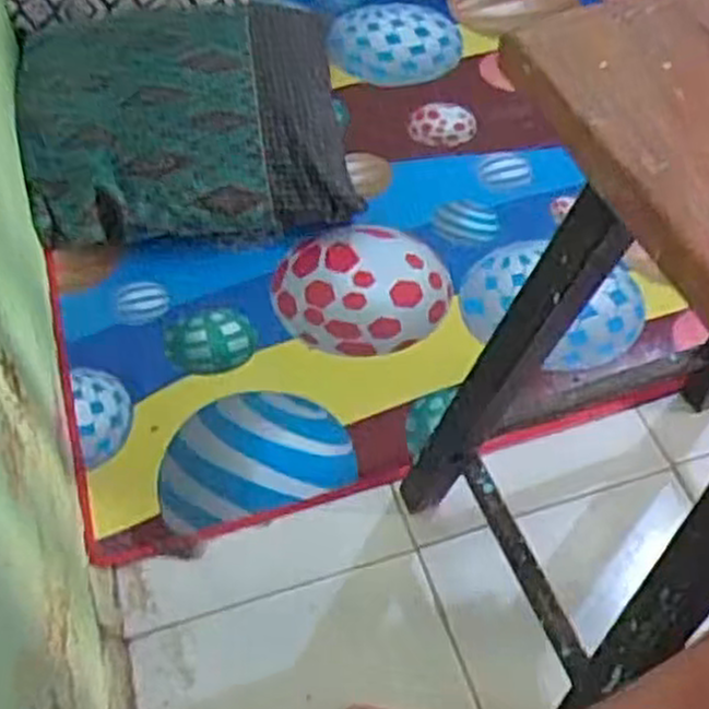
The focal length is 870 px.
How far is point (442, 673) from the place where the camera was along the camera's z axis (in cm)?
83.6

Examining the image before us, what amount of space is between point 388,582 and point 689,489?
13.39 inches

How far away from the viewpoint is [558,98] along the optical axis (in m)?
0.457

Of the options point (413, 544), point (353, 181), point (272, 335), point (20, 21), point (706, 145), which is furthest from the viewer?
point (20, 21)

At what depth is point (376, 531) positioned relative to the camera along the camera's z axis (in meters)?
0.900

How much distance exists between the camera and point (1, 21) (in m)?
1.298

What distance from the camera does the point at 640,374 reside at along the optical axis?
0.858 m

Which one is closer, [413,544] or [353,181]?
[413,544]

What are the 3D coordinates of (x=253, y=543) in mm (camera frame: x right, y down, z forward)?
(-103, 194, 893)

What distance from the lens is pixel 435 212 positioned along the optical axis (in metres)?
1.164

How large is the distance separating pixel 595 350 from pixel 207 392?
45.0 cm

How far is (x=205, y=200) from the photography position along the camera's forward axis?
3.580ft

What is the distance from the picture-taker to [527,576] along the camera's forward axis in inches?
28.81

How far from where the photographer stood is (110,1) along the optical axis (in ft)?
4.368

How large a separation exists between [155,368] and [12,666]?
504 millimetres

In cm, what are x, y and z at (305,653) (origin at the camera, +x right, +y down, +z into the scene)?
(-4.7, 28.5, 83.0)

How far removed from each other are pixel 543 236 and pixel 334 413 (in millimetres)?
393

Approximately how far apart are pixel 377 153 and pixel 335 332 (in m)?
0.320

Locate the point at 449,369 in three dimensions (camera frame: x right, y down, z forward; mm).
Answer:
(110, 18, 999)

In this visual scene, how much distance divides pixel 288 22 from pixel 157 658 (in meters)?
0.948

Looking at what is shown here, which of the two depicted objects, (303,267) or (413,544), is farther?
(303,267)

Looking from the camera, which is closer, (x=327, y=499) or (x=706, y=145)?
(x=706, y=145)

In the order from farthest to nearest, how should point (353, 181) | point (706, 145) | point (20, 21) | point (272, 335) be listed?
point (20, 21) > point (353, 181) > point (272, 335) > point (706, 145)
